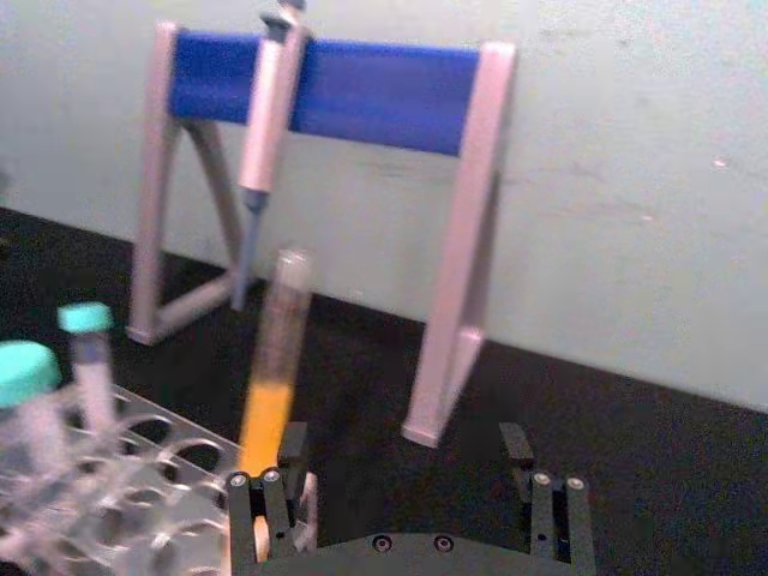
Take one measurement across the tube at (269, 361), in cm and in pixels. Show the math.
Real size: about 1.9 cm
Edges: (254, 359), (296, 367)
Size in pixels = sqrt((296 - 254)^2 + (367 - 359)^2) = 43 px
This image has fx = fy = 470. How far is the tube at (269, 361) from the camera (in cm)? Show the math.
Distance from the camera = focal length * real size / size in pixels = 470 * 1.9 / 43 = 20.8 cm
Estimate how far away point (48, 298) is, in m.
0.498
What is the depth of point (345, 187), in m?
0.497
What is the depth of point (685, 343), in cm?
42.3
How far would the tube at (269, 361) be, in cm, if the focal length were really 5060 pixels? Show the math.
Distance from the camera = focal length * real size / size in pixels = 5060 * 1.9 / 43 = 223.6 cm
